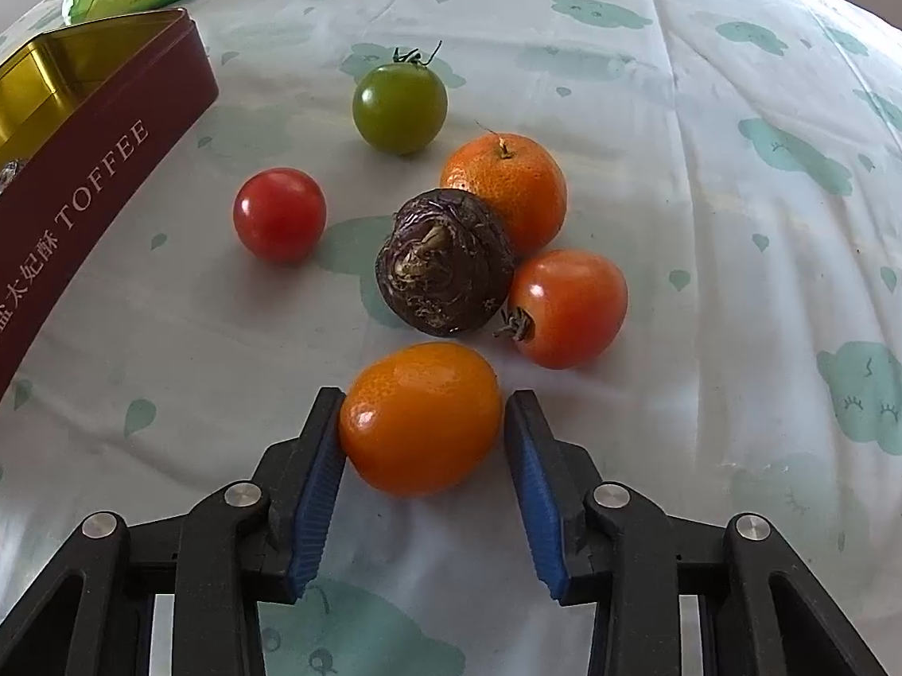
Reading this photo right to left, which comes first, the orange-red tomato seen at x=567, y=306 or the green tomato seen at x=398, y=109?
the orange-red tomato
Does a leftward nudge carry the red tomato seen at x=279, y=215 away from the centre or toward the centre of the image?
away from the centre
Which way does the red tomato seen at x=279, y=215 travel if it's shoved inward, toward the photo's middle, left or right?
right
